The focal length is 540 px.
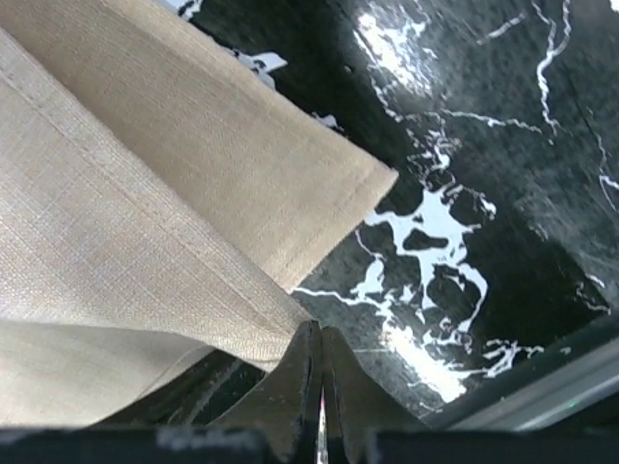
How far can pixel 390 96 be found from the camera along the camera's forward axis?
0.582ft

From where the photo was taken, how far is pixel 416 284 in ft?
0.719

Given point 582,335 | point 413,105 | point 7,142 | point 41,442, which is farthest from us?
point 582,335

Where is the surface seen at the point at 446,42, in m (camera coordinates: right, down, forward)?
(0.043, -0.059, 0.169)

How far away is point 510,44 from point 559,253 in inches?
3.49

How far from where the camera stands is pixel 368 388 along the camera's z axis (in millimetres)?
95

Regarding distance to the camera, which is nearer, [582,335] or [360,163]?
[360,163]

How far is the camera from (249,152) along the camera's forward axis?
0.187 meters

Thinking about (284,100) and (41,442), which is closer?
(41,442)

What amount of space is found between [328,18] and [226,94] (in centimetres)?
4.0

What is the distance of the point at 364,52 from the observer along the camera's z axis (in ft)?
0.558

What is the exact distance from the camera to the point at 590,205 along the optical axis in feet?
0.660

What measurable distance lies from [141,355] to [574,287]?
0.189 metres

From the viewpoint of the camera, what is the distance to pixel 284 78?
17.4cm

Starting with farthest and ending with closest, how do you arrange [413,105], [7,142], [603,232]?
[603,232]
[413,105]
[7,142]

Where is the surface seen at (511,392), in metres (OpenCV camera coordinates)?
(0.106, 0.084, 0.271)

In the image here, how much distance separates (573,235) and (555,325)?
0.159 feet

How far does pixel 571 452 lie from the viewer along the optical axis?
31 mm

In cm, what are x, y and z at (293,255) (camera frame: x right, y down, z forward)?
(-0.6, 0.9, 20.8)

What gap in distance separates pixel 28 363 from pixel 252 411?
0.573 ft

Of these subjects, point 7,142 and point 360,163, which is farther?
point 360,163

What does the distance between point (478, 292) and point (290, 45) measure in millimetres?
125

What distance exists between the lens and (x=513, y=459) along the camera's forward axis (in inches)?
1.22
